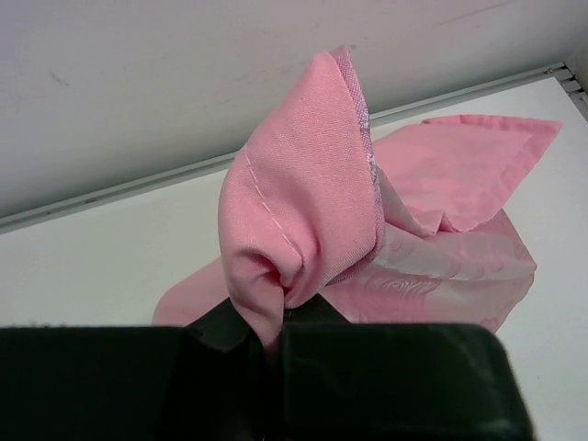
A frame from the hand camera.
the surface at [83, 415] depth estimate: 1.1 in
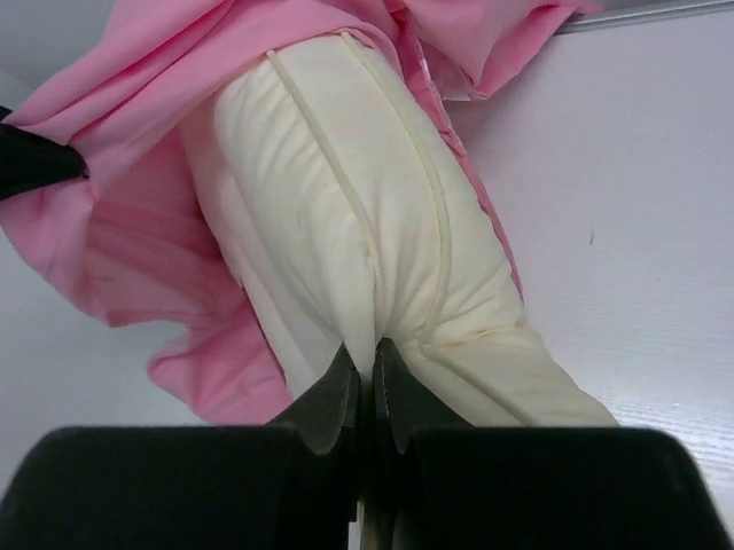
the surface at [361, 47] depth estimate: 7.2 in
